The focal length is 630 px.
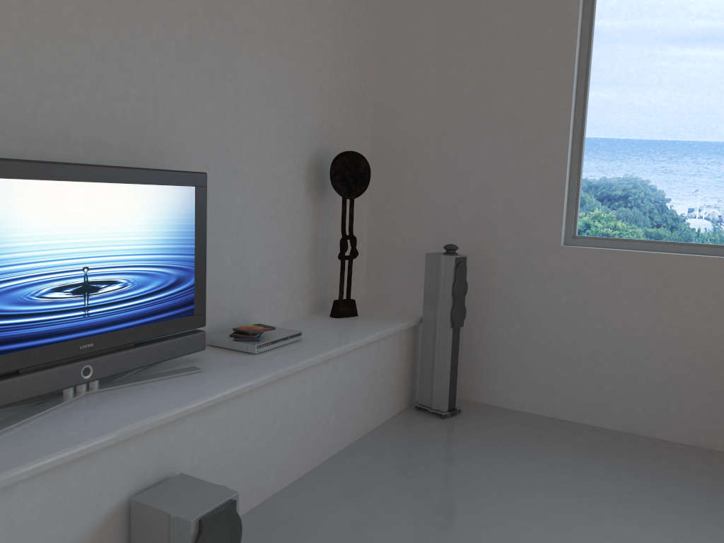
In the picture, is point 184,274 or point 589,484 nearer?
point 184,274

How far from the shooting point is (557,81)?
4170mm

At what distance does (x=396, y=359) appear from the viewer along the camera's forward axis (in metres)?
4.25

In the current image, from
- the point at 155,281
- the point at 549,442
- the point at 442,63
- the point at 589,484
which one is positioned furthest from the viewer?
the point at 442,63

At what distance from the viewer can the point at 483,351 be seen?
458 cm

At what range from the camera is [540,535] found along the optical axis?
2826 millimetres

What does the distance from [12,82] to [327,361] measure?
1978mm

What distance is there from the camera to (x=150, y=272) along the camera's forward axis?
2750mm

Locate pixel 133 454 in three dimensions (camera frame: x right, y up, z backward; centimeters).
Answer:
(-84, -67, -229)

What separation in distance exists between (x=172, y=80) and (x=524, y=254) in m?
2.57

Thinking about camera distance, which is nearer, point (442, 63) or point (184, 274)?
point (184, 274)

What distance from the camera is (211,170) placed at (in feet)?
11.0

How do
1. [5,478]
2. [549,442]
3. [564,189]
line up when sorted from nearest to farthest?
[5,478] < [549,442] < [564,189]

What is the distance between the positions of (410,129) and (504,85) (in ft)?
2.48

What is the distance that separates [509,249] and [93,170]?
288 centimetres

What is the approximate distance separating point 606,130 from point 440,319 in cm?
167

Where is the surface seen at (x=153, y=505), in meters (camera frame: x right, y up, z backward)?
(-0.74, -0.83, -2.22)

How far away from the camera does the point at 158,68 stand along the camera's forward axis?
9.81ft

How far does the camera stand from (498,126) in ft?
14.4

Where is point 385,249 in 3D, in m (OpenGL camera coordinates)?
(0.19, 0.17, -4.90)

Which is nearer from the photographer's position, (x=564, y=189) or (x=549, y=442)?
(x=549, y=442)

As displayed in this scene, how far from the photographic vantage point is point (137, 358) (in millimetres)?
2726

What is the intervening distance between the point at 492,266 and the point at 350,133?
1.41 m
